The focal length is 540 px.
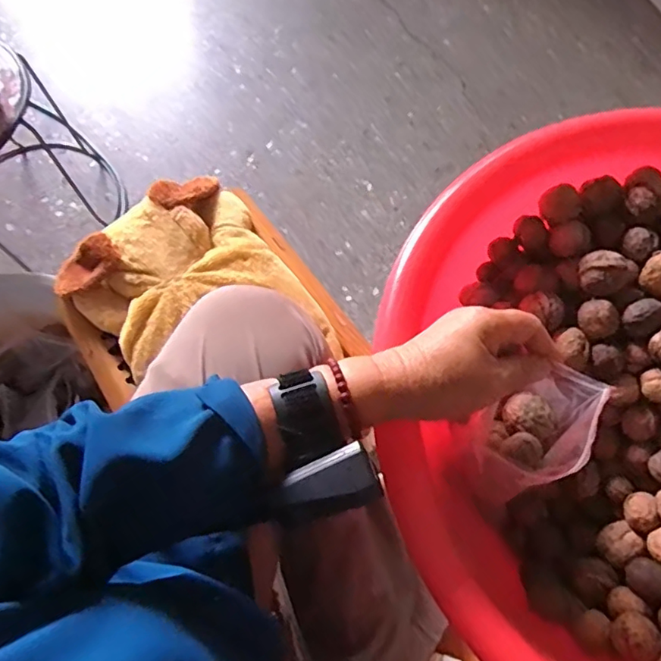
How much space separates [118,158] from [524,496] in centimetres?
104.4

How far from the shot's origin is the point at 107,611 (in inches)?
10.82

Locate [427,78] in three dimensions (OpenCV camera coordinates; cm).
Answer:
(21.6, -55.9, 120.7)

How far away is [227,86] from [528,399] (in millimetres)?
1062

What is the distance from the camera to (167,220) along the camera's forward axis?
0.638 m

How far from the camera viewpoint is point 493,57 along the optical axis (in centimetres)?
126.7

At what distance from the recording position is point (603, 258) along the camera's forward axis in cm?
47.9

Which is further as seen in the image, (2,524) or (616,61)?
(616,61)

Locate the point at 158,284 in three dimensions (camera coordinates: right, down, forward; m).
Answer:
(-0.195, -0.052, 0.619)

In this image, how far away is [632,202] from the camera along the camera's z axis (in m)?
0.500

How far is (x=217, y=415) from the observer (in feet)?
1.051

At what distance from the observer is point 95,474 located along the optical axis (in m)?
0.293

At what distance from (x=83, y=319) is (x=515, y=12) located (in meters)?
1.258

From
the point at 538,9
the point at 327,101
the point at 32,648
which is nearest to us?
the point at 32,648

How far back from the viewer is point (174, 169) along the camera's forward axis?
1.118m

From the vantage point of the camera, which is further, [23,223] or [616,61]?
[616,61]

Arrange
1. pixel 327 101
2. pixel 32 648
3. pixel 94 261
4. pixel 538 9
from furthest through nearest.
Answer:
1. pixel 538 9
2. pixel 327 101
3. pixel 94 261
4. pixel 32 648

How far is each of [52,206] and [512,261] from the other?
97.9cm

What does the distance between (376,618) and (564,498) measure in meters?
0.213

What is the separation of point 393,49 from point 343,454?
1174mm

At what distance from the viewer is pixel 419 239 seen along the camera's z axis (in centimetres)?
45.8

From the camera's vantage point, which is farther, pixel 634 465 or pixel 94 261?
pixel 94 261

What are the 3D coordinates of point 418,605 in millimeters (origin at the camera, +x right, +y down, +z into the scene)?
(89, 278, 550)
